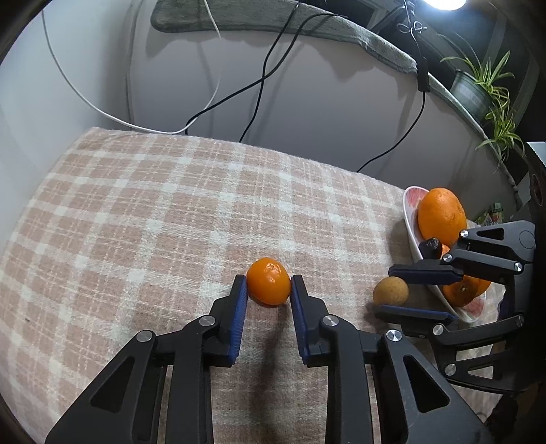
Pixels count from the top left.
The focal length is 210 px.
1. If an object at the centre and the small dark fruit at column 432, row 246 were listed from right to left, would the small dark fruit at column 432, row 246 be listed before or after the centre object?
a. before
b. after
a. before
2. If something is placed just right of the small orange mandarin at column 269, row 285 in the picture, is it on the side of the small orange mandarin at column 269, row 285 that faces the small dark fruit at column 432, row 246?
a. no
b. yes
b. yes
